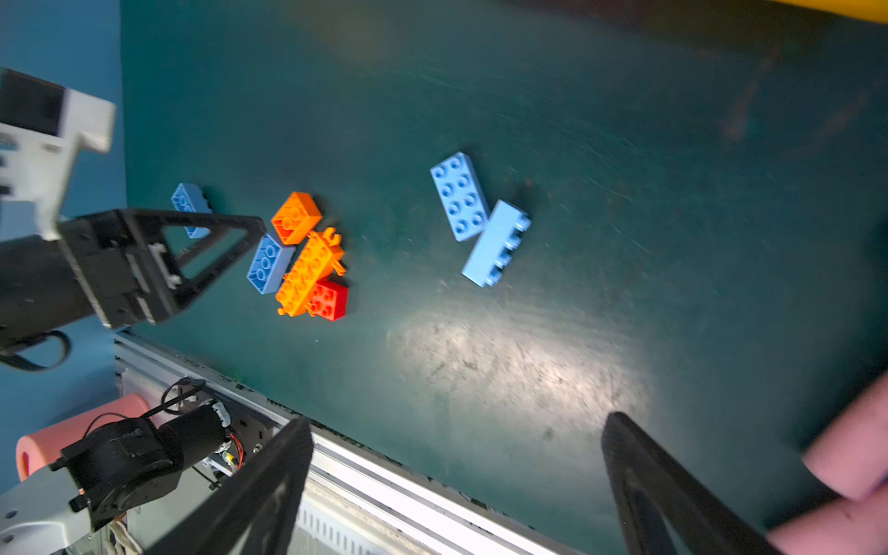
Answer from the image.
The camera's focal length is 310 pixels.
Q: If you stood where the camera is, facing the same way, which way, right or left, would you turn your head to look straight at the orange rectangular plastic brick located at (297, 216)?
A: left
Q: If I nudge the long orange lego located at (319, 259) horizontally to decrease its separation from the gripper, does it move left or right?
A: right
Q: If a tool sits on the left side of the long orange lego located at (319, 259) in the camera's view and pushes it sideways, will the long orange lego located at (319, 259) move away from the gripper?
A: no
